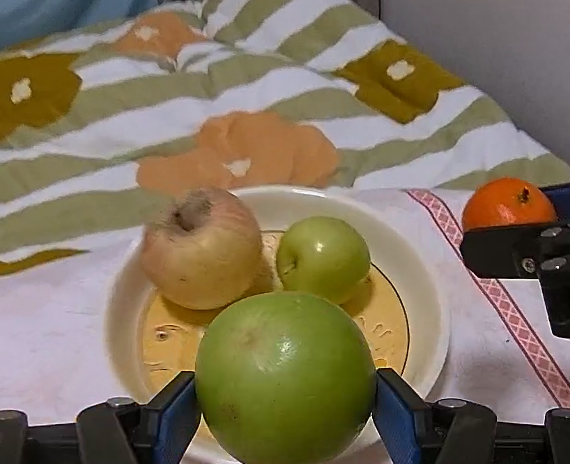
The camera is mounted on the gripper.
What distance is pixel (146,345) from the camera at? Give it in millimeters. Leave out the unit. 297
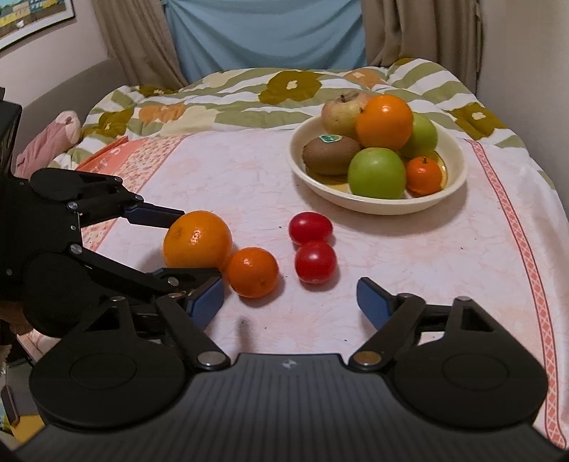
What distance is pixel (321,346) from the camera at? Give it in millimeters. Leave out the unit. 160
